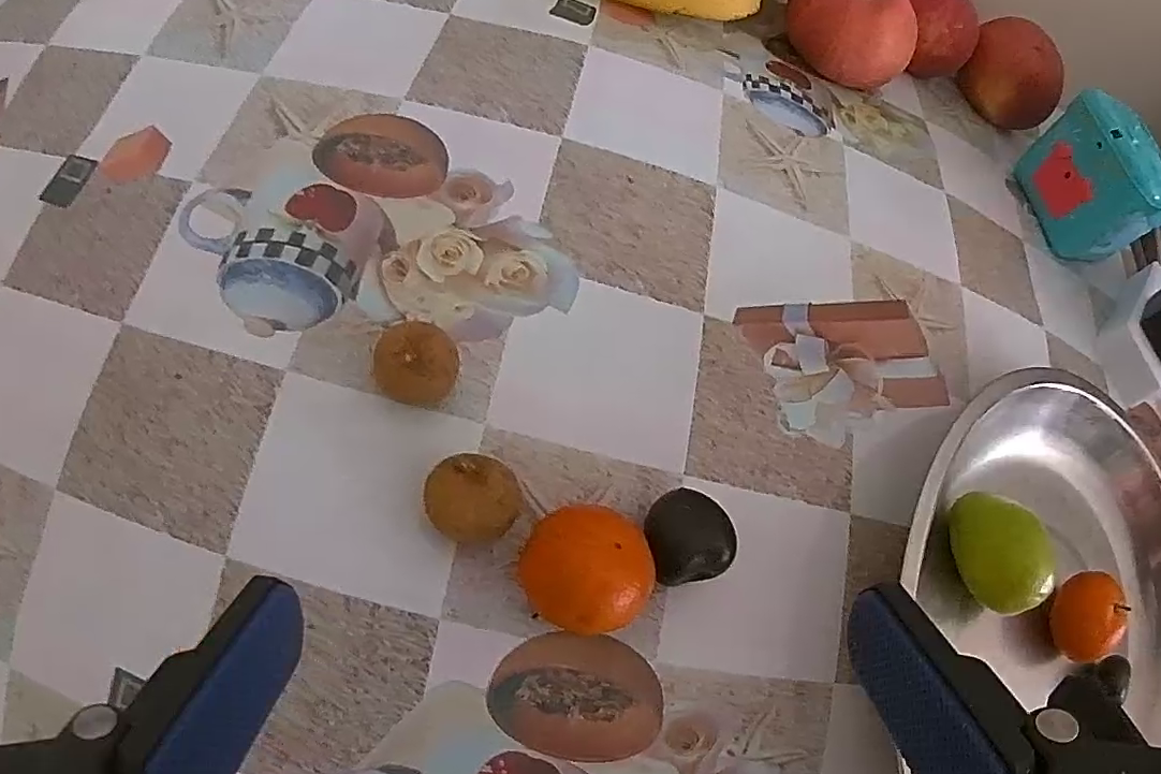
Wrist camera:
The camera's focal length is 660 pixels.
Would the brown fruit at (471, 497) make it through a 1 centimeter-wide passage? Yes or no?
no

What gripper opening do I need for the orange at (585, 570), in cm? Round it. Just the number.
4

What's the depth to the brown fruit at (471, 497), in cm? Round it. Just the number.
17

